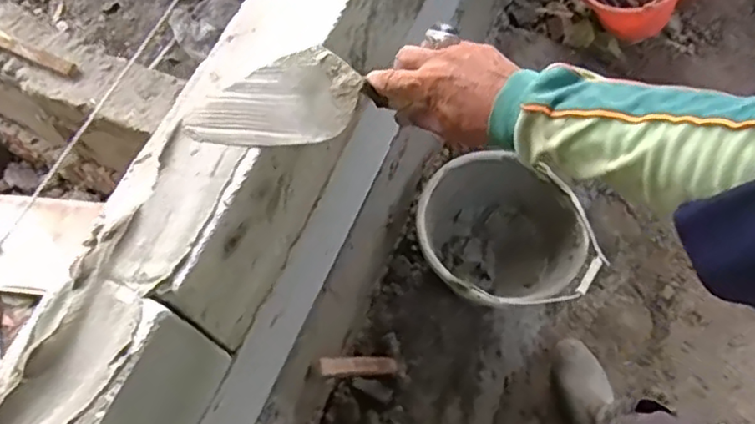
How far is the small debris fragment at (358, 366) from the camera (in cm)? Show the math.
Edge pixels: (317, 367), (398, 365)
True span ≈ 14.4 cm
Span in pixels = √((398 - 317)² + (367 - 365)²) = 81 px
Focal length ≈ 630 px
Distance = focal length · true span / span in pixels = 630 · 14.4 / 81 = 112.0 cm
